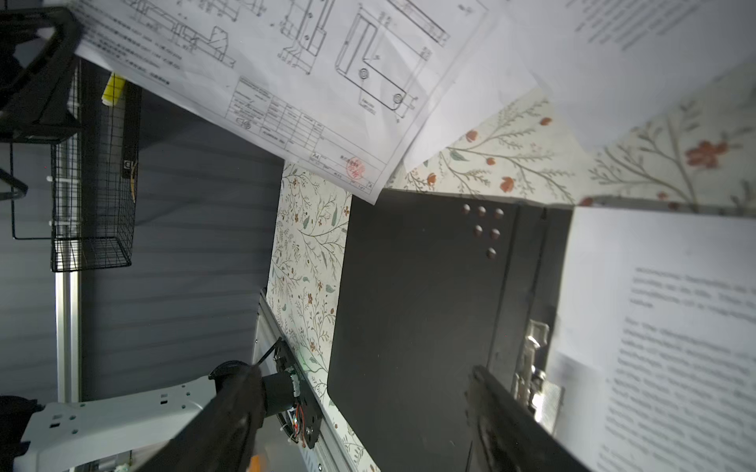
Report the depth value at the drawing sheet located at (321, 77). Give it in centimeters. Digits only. 23.6
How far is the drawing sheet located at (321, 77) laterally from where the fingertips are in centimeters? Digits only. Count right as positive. -3.5
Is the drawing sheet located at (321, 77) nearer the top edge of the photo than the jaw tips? yes
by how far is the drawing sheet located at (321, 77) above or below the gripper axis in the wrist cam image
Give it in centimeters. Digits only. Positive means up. +9.5
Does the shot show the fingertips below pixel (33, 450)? no
